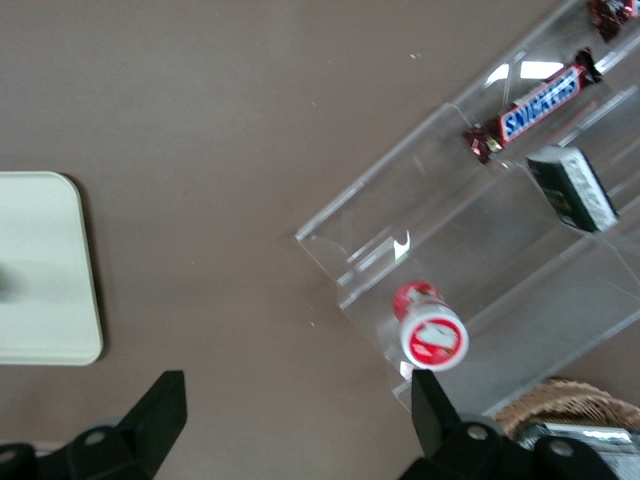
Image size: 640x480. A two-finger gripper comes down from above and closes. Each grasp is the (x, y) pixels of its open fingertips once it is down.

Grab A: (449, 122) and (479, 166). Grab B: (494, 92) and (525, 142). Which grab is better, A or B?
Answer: B

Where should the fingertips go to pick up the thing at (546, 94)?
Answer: [[508, 89], [534, 128]]

